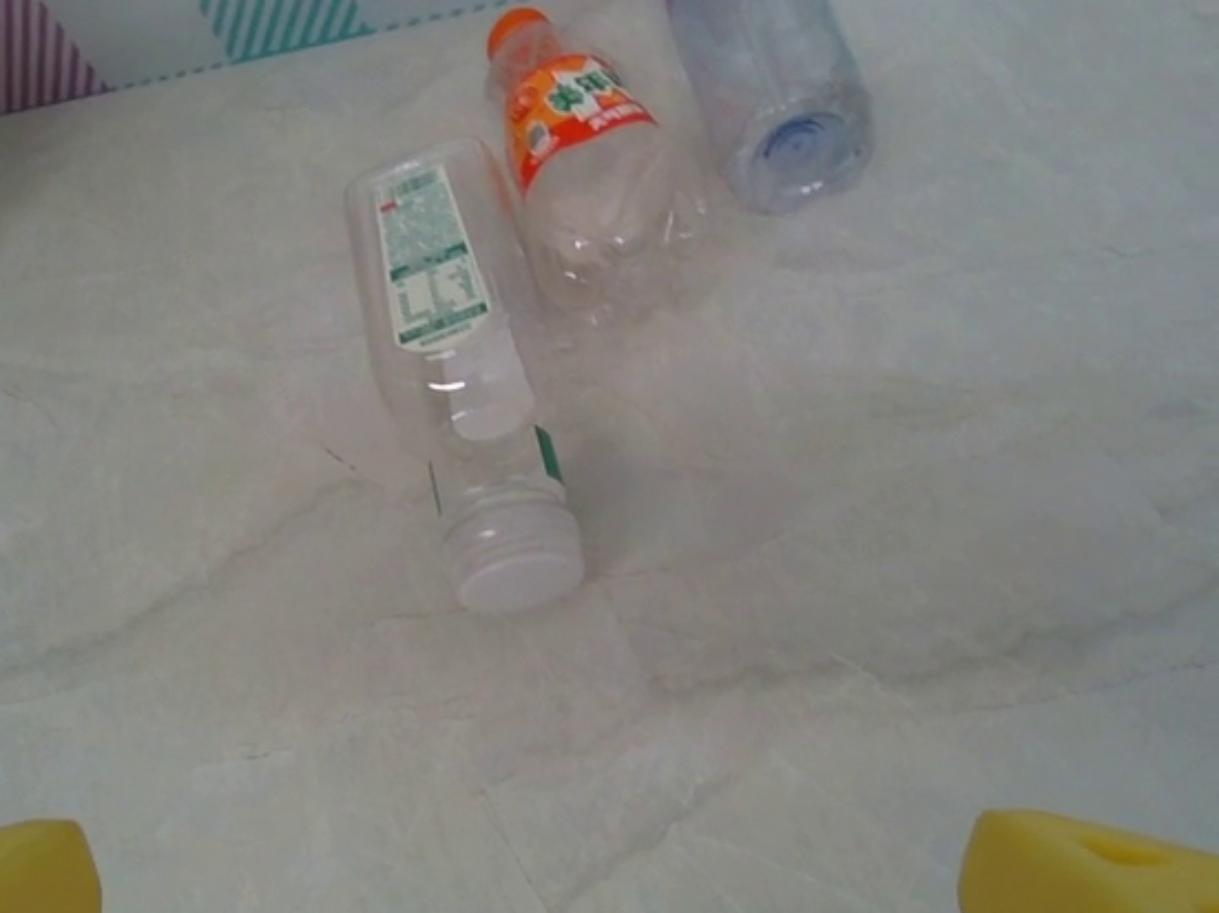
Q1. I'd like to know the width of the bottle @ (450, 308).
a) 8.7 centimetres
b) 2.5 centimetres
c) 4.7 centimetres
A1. c

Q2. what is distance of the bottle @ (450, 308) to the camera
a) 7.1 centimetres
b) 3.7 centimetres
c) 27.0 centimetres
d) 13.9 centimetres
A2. c

